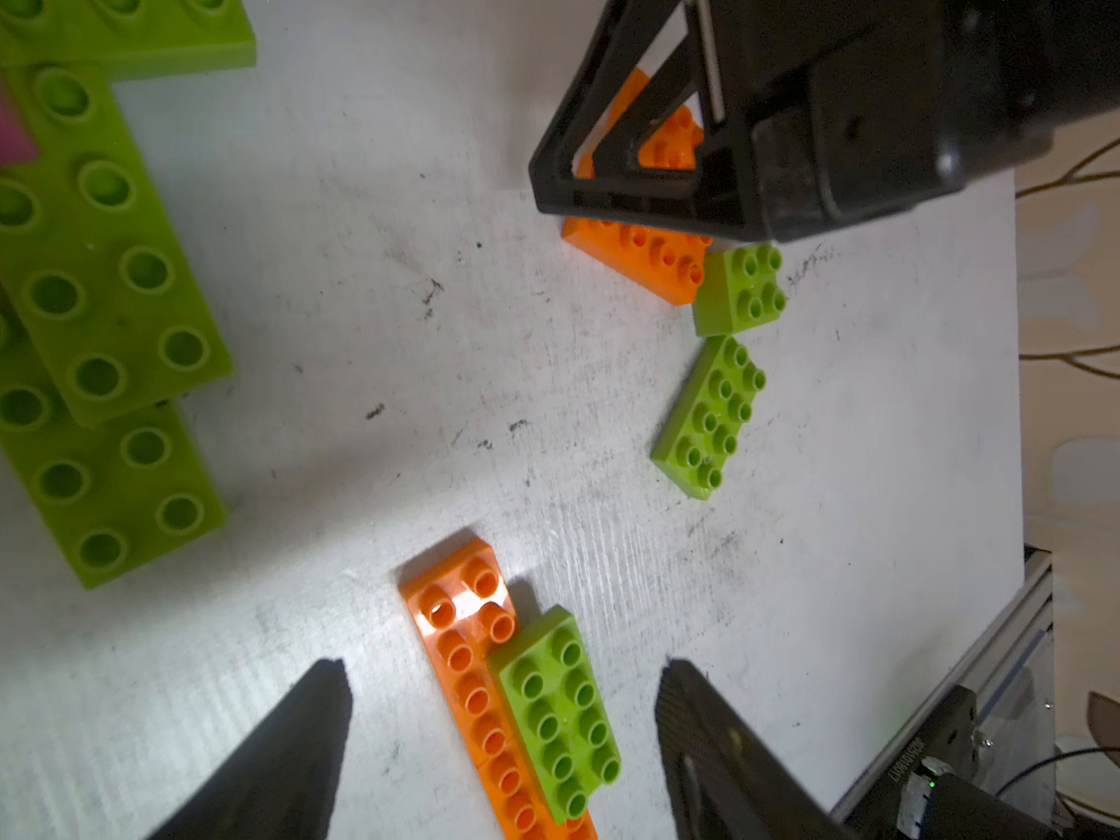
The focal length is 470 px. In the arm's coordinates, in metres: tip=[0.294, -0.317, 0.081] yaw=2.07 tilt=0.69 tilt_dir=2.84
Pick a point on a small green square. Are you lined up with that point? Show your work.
Small green square: at (738, 302)
Where the gripper would land if lowered vertically: (411, 594)
Error right in the picture ≈ 0.134 m
Error up in the picture ≈ 0.092 m
Picture right, in the arm's axes = (cos(yaw), sin(yaw)) = (cos(2.07), sin(2.07)) = (-0.479, 0.878)
Picture up, in the arm's axes = (-sin(yaw), cos(yaw)) = (-0.878, -0.479)
Move = error right × picture right + error up × picture up = 0.134 × (-0.479, 0.878) + 0.092 × (-0.878, -0.479) = (-0.145, 0.074) m
Target = tip + move = (0.294, -0.317) + (-0.145, 0.074) = (0.149, -0.243) m
Length of the move = √((-0.145)² + 0.074²) = 0.163 m
Lined up (within 0.02 m)? 0.163 ≥ 0.02, so no
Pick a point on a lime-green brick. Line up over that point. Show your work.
Lime-green brick: at (537, 666)
Where the gripper would land if lowered vertically: (411, 594)
Error right in the picture ≈ 0.039 m
Error up in the picture ≈ -0.027 m
Picture right, in the arm's axes = (cos(yaw), sin(yaw)) = (cos(2.07), sin(2.07)) = (-0.479, 0.878)
Picture up, in the arm's axes = (-sin(yaw), cos(yaw)) = (-0.878, -0.479)
Move = error right × picture right + error up × picture up = 0.039 × (-0.479, 0.878) + (-0.027) × (-0.878, -0.479) = (0.005, 0.047) m
Target = tip + move = (0.294, -0.317) + (0.005, 0.047) = (0.299, -0.270) m
Length of the move = √(0.005² + 0.047²) = 0.047 m
Lined up before the move (within 0.02 m)? 0.047 ≥ 0.02, so no
